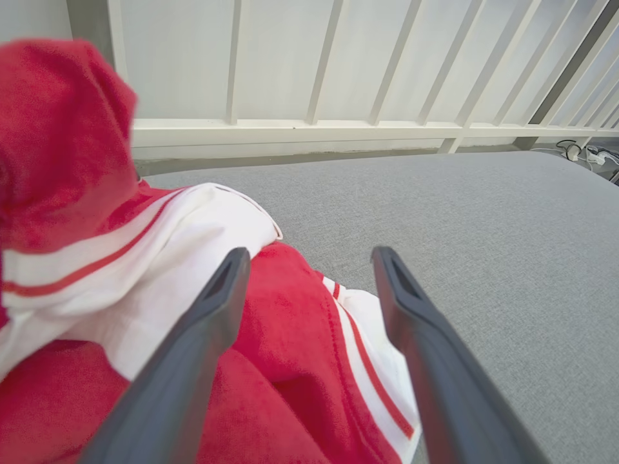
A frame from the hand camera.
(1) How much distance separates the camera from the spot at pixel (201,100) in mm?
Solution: 600 mm
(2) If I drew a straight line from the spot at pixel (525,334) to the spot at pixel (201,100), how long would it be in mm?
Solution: 617 mm
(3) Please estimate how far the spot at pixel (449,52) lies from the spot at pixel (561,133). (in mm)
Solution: 960 mm
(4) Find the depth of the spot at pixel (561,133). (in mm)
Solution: 1412 mm
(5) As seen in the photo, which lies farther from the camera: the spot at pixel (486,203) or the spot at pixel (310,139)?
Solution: the spot at pixel (310,139)
